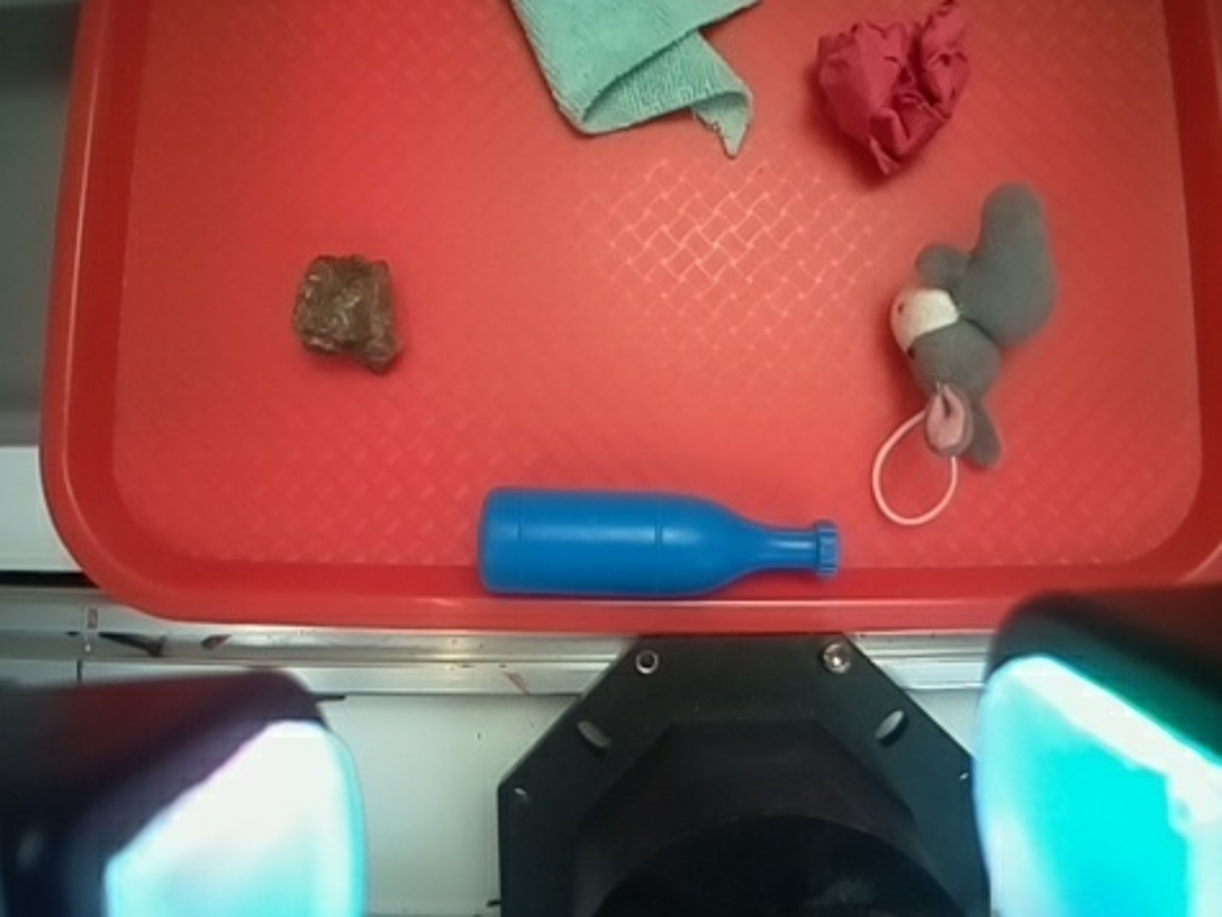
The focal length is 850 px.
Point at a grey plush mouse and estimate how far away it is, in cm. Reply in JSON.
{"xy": [976, 324], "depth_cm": 26.1}
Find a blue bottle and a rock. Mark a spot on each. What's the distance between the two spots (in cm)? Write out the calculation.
Blue bottle: pixel (653, 540), depth ≈ 25.9 cm
Rock: pixel (350, 314), depth ≈ 26.0 cm
Gap across the image ≈ 11.7 cm
Depth gap = 26.0 - 25.9 = 0.1 cm
Distance = sqrt(gap across the image^2 + depth gap^2) = sqrt(11.7^2 + 0.1^2) = 11.7 cm
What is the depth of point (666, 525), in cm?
26.1
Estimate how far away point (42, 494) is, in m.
0.287
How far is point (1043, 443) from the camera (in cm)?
29.0
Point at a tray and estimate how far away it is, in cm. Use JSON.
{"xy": [663, 214], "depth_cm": 29.5}
